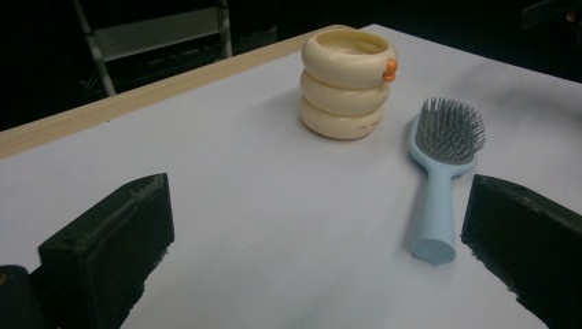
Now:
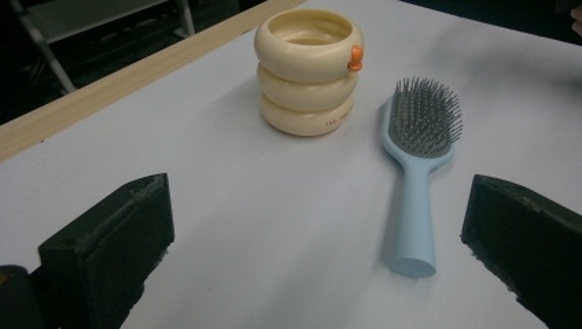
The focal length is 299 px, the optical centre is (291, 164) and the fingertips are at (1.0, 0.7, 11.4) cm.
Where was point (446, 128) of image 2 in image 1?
[470, 137]
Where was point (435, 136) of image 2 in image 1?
[460, 144]
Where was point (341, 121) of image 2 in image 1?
[372, 128]
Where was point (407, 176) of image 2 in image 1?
[430, 179]
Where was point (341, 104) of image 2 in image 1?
[373, 112]
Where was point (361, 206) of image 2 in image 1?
[386, 200]
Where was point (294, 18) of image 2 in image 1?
[337, 37]
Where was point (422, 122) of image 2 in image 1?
[447, 131]
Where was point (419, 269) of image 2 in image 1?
[440, 252]
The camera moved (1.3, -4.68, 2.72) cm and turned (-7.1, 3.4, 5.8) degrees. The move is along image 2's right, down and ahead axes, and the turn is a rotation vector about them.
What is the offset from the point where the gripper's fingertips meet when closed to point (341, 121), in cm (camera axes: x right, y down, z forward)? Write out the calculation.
In image 1: (372, 128)
Lens distortion: small
Without the rotation = (372, 128) rotated by (7.1, -3.4, -5.8) degrees = (349, 83)
Shift in y = 83 - 121 = -38 px
Pixels from centre = 83 - 164 = -81 px
Depth = (focal length · move down - pixels from centre · move ahead) / shift = (299 · (-4.68) - (-81) · 2.72) / (-38) = (-1399.32 - (-220.32)) / (-38) = -1179 / (-38) = 31.0 cm
Right of the camera = (x - centre x) · depth / focal length = (341 - 291) · 31.0 / 299 = 5.2 cm
Down from the camera = (y - centre y) · depth / focal length = (121 - 164) · 31.0 / 299 = -4.5 cm
Offset = (right, down, depth) - fingertips = (5.2, -4.5, 31.0) - (1.0, 0.7, 11.4) = (4.2, -5.2, 19.6) cm
Between the fingers? no
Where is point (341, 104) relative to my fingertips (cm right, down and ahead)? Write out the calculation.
In image 1: (373, 112)
Lens distortion: small
Without the rotation = (373, 112) rotated by (7.1, -3.4, -5.8) degrees = (349, 66)
Shift in y = 66 - 104 = -38 px
Pixels from centre = 66 - 164 = -98 px
Depth = (focal length · move down - pixels from centre · move ahead) / shift = (299 · (-4.68) - (-98) · 2.72) / (-38) = (-1399.32 - (-266.56)) / (-38) = -1132.76 / (-38) = 29.8 cm
Right of the camera = (x - centre x) · depth / focal length = (341 - 291) · 29.8 / 299 = 5.0 cm
Down from the camera = (y - centre y) · depth / focal length = (104 - 164) · 29.8 / 299 = -6.0 cm
Offset = (right, down, depth) - fingertips = (5.0, -6.0, 29.8) - (1.0, 0.7, 11.4) = (4.0, -6.7, 18.4) cm
Between the fingers? no
